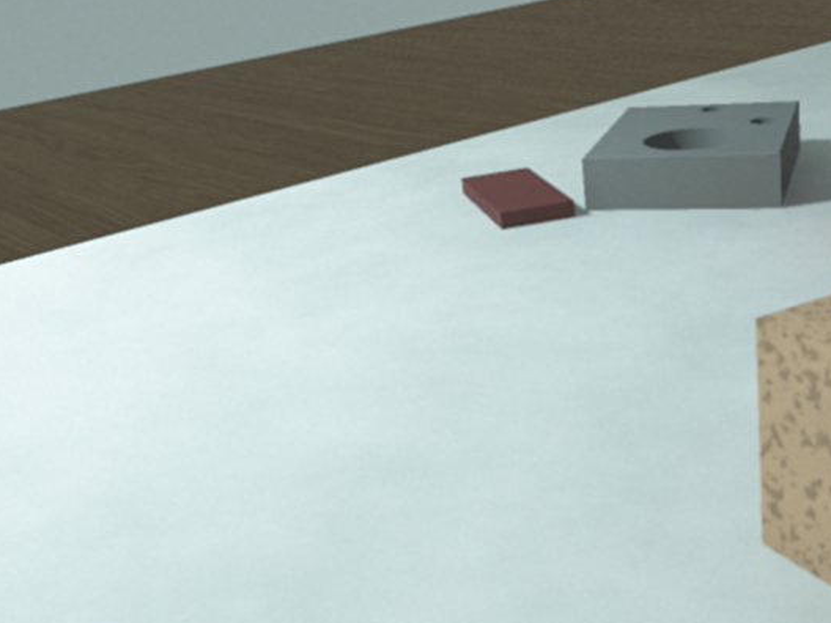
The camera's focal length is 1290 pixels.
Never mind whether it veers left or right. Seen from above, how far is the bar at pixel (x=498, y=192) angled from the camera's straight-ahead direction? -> about 10 deg
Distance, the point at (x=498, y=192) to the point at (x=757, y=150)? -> about 4.2in
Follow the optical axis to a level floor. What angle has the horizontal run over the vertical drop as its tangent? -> about 70 deg
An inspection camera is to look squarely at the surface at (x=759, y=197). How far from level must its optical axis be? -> about 0 deg
